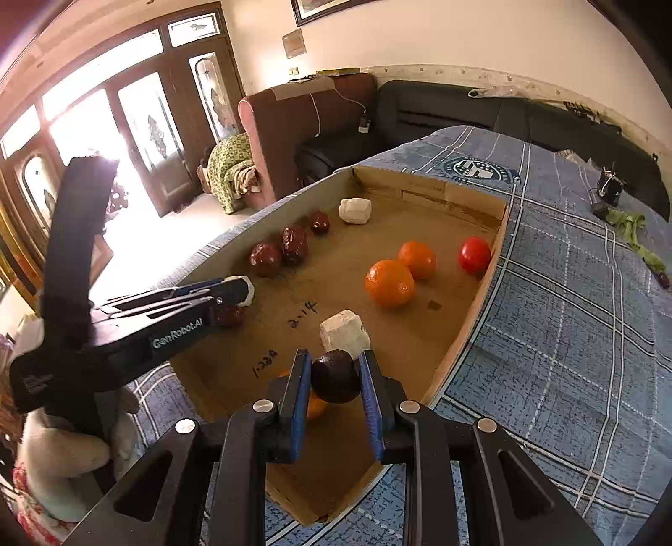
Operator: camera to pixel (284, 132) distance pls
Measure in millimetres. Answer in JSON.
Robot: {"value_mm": 1252}
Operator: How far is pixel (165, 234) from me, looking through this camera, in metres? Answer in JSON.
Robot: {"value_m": 2.193}
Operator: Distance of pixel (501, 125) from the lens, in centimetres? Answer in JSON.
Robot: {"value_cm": 86.1}
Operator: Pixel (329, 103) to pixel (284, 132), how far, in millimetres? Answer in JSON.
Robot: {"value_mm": 347}
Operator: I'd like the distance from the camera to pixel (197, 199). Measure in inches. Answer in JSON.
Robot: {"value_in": 102.5}
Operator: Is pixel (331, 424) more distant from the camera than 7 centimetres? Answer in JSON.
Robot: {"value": true}
